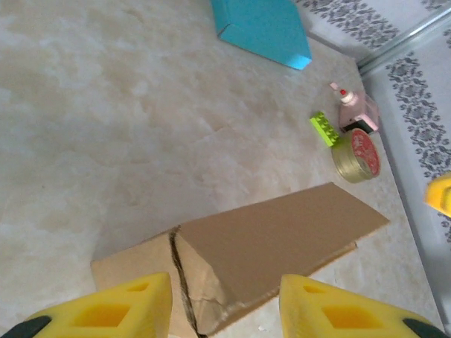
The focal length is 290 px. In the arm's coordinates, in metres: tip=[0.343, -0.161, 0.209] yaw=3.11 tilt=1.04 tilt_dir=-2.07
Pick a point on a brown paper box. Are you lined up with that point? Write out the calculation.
Brown paper box: pixel (225, 260)
Where the gripper would land if lowered vertically: (77, 301)
Offset right in the image ≈ 0.020 m
Offset up in the image ≈ 0.014 m
Image right, in the arm's axes = (cos(yaw), sin(yaw)) = (cos(3.11), sin(3.11)) = (-1.000, 0.032)
Image up, in the arm's axes = (-sin(yaw), cos(yaw)) = (-0.032, -1.000)
Move = offset right × image right + offset up × image up = 0.020 × (-1.000, 0.032) + 0.014 × (-0.032, -1.000) = (-0.020, -0.013) m
Goal = tip + move = (0.343, -0.161) + (-0.020, -0.013) = (0.323, -0.174) m
Length of the move = √((-0.020)² + (-0.013)²) = 0.024 m
Lined up (within 0.02 m)? 0.024 ≥ 0.02, so no
